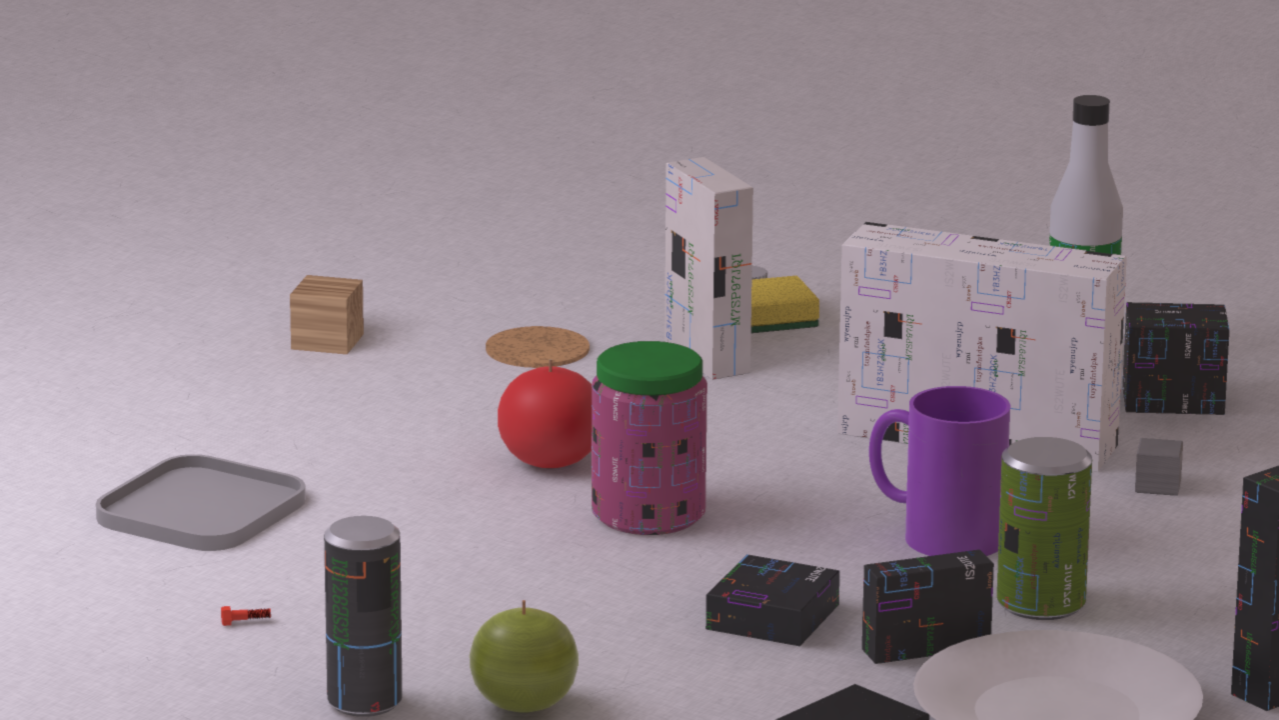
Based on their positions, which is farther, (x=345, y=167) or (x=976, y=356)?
(x=345, y=167)

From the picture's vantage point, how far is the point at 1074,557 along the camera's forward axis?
3.430 metres

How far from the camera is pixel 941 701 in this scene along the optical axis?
3282 millimetres

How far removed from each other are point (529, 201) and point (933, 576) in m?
1.039

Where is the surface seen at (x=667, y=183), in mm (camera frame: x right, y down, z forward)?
(24, -147, 3905)

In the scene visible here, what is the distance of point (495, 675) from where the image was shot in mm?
3259

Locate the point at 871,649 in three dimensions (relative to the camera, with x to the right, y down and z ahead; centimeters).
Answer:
(16.7, 20.8, 337.3)

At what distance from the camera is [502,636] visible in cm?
326.1

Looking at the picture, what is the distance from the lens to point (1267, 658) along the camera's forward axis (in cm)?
328.8

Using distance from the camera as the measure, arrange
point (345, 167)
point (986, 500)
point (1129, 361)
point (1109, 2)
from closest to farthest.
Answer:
point (986, 500)
point (1129, 361)
point (345, 167)
point (1109, 2)

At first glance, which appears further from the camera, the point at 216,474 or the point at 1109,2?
the point at 1109,2

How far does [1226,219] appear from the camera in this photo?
4271mm

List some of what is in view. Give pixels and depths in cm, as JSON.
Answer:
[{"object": "box", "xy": [708, 265], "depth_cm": 386.1}, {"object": "block", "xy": [1158, 466], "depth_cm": 365.9}]

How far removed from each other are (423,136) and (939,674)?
1.308 metres

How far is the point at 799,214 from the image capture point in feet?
14.030

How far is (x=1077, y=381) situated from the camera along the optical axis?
3688mm

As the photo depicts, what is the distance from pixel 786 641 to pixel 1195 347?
22.53 inches

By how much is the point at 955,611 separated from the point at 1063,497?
0.118m
